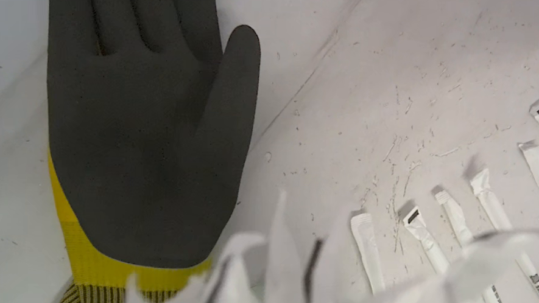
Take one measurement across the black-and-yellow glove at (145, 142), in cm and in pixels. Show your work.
Actual span ≈ 10.3 cm
Edges: (49, 141), (248, 145)
Apparent span = √((248 − 49)² + (145 − 141)²) = 199 px
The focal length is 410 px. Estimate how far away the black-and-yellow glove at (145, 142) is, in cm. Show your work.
Depth = focal length × actual span / apparent span = 410 × 10.3 / 199 = 21.2 cm
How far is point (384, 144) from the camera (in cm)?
27.9
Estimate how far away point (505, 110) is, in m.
0.304
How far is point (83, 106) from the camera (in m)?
0.221
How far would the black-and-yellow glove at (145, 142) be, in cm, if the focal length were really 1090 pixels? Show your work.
Depth = focal length × actual span / apparent span = 1090 × 10.3 / 199 = 56.4 cm
